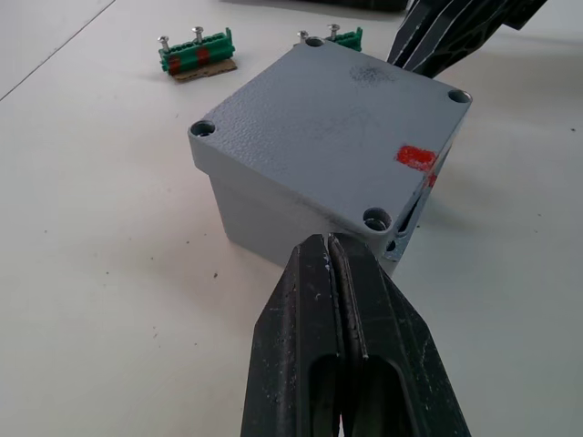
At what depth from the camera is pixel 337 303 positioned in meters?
0.069

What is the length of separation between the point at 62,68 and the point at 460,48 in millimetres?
246

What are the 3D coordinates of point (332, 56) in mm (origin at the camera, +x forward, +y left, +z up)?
(140, -16, 63)

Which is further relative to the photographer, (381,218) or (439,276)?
(439,276)

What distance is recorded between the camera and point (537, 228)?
0.539ft

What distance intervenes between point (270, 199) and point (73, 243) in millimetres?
105

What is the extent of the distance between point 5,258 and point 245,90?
5.09 inches

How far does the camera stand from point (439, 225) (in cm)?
16.4

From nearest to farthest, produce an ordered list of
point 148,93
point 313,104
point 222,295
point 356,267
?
point 356,267
point 313,104
point 222,295
point 148,93

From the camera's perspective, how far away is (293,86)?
0.420ft

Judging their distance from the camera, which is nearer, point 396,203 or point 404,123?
point 396,203

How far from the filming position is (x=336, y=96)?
0.126 meters

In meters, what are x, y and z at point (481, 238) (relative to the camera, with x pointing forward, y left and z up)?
(0.160, -0.086, -0.010)

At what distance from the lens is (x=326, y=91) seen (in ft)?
0.418

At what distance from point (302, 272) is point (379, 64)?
0.102 m

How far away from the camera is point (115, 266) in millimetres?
152

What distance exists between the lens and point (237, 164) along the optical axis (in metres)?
0.106

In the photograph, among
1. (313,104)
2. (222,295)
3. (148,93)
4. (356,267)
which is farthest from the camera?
(148,93)

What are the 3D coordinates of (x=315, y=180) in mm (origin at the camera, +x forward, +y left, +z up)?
(102, -7, 10)

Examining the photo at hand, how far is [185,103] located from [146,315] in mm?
132

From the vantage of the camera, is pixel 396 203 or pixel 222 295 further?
pixel 222 295

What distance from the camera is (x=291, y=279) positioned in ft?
0.266

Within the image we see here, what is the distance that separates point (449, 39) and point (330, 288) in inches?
4.97
